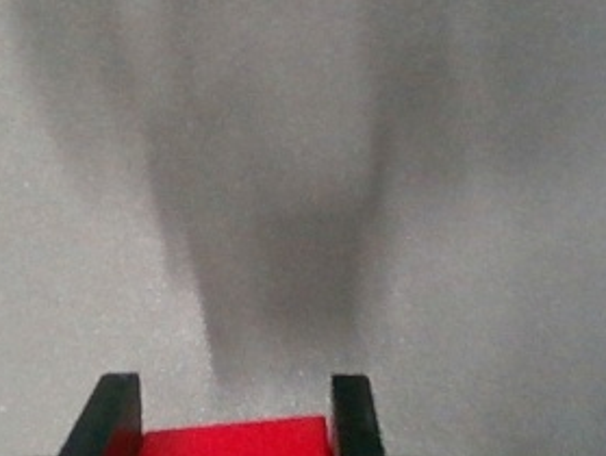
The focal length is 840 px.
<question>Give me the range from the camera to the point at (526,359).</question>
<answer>7.7 in.</answer>
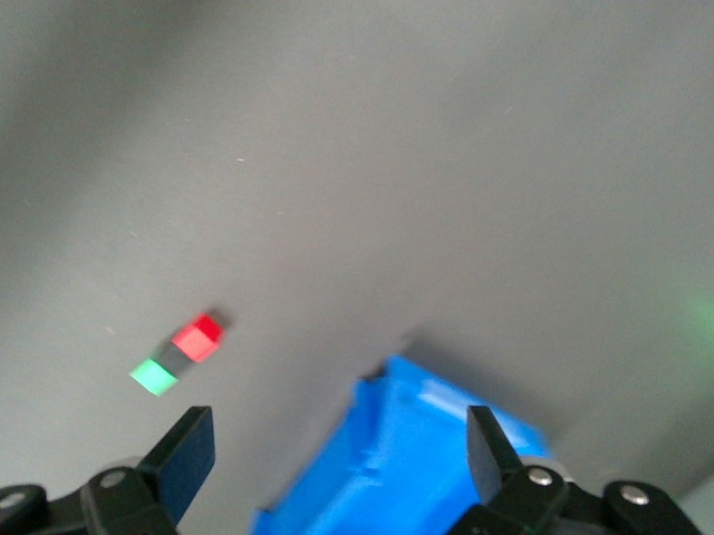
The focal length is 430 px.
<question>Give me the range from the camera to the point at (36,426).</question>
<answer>21.7 in.</answer>
